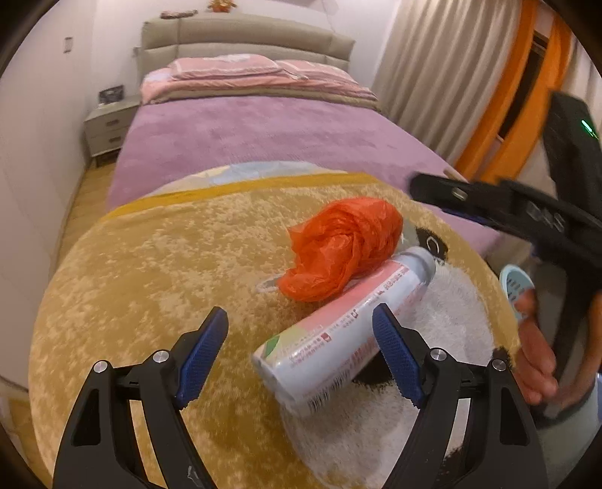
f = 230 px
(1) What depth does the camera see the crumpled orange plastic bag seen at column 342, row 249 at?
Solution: Roughly 0.148 m from the viewpoint.
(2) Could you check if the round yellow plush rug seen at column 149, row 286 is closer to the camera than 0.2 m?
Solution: yes
